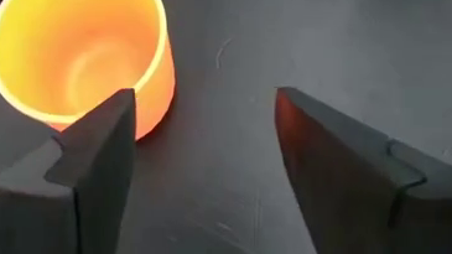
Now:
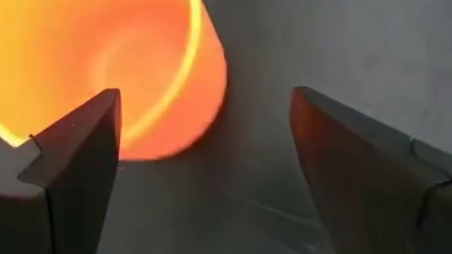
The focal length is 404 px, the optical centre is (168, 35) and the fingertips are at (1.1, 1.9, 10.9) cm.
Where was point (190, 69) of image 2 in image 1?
[148, 83]
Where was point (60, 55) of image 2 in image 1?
[48, 57]
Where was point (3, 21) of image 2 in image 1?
[16, 23]
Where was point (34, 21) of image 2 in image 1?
[35, 27]
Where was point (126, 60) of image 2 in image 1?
[96, 70]
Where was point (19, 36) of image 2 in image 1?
[24, 36]
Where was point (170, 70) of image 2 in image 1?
[132, 81]
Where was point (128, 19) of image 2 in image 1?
[105, 37]
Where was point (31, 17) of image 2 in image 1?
[34, 24]
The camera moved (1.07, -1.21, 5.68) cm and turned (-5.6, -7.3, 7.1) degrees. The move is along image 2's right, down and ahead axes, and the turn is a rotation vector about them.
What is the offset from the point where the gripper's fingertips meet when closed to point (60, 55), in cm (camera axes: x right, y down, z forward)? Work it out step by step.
Match in image 1: (48, 57)
Lens distortion: small
Without the rotation = (48, 57) rotated by (5.6, 7.3, -7.1) degrees = (103, 29)
Shift in x = 103 - 60 = 43 px
Pixels from centre = 103 - 168 = -65 px
Depth = (focal length · move right - pixels from centre · move ahead) / shift = (404 · 1.07 - (-65) · 5.68) / 43 = (432.28 - (-369.2)) / 43 = 801.48 / 43 = 18.6 cm
Right of the camera = (x - centre x) · depth / focal length = (60 - 168) · 18.6 / 404 = -5.0 cm
Down from the camera = (y - centre y) · depth / focal length = (55 - 35) · 18.6 / 404 = 0.9 cm
Offset = (right, down, depth) - fingertips = (-5.0, 0.9, 18.6) - (1.1, 1.9, 10.9) = (-6.1, -1.0, 7.7) cm
Between the fingers? no
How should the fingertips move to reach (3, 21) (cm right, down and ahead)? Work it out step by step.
Match in image 1: (16, 23)
Lens distortion: small
Without the rotation = (16, 23) rotated by (5.6, 7.3, -7.1) degrees = (69, 0)
Shift in x = 69 - 3 = 66 px
Pixels from centre = 69 - 168 = -99 px
Depth = (focal length · move right - pixels from centre · move ahead) / shift = (404 · 1.07 - (-99) · 5.68) / 66 = (432.28 - (-562.32)) / 66 = 994.6 / 66 = 15.1 cm
Right of the camera = (x - centre x) · depth / focal length = (3 - 168) · 15.1 / 404 = -6.2 cm
Down from the camera = (y - centre y) · depth / focal length = (21 - 35) · 15.1 / 404 = -0.5 cm
Offset = (right, down, depth) - fingertips = (-6.2, -0.5, 15.1) - (1.1, 1.9, 10.9) = (-7.3, -2.4, 4.2) cm
Between the fingers? no
